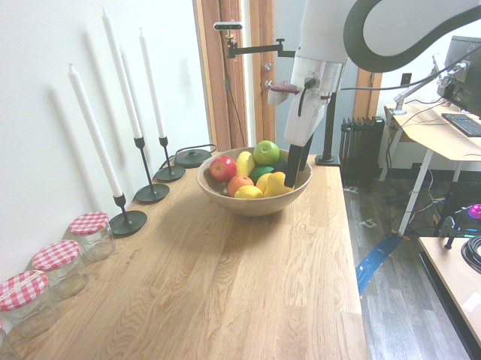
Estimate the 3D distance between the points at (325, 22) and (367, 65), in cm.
11.0
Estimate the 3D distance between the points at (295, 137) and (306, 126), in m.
0.024
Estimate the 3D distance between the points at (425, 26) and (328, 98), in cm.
18.5
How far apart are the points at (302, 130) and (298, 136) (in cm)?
1.0
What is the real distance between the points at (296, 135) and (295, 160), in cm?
7.5
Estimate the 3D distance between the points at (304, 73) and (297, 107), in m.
0.075
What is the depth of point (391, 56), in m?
0.360
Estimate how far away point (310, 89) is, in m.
0.469
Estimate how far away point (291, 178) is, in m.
0.556
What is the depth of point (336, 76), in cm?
48.0
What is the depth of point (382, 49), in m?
0.359
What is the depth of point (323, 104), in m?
0.574
